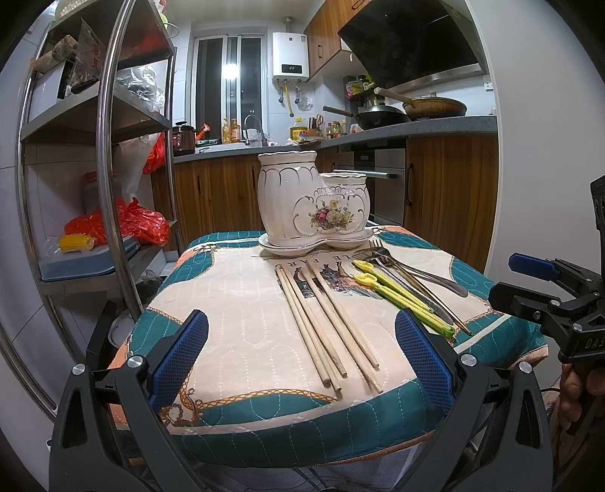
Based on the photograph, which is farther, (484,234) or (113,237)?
(484,234)

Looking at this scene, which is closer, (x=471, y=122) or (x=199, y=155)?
(x=471, y=122)

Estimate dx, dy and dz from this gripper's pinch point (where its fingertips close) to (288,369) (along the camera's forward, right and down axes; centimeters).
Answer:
(1.8, -0.8, 5.1)

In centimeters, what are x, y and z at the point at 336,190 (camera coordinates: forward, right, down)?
(32.6, 5.3, -8.3)

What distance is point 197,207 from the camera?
1.580m

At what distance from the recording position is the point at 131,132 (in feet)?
2.164

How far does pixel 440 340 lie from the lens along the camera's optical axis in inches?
3.11

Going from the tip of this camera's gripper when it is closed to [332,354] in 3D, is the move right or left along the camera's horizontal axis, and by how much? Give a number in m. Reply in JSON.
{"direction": "right", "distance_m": 0.025}

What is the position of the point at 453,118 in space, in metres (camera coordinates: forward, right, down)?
(0.448, 0.411, -0.345)

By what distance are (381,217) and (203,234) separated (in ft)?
4.218

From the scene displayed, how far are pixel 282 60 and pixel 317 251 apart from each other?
87.28 inches

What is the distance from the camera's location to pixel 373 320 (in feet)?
0.634

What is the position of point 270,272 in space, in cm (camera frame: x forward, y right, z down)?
(30.3, -3.8, 3.2)

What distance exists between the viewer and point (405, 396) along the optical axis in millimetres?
120

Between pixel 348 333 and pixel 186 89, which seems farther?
pixel 186 89

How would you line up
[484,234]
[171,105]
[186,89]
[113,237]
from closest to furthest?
[113,237] → [484,234] → [171,105] → [186,89]

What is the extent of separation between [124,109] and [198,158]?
1.124 m

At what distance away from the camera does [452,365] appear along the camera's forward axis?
0.063m

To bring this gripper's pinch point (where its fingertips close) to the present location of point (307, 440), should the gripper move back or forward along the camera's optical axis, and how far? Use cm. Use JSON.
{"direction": "back", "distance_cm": 2.3}

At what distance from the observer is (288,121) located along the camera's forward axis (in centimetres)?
204.2

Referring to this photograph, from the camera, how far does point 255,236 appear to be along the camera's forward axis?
413 millimetres

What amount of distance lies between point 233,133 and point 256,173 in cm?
76.2

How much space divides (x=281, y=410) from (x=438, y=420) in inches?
4.28

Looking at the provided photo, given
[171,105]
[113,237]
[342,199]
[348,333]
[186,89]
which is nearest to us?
[348,333]

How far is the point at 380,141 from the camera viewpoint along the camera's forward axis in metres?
0.863

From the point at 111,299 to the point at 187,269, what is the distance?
2.240ft

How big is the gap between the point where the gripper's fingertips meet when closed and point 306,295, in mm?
115
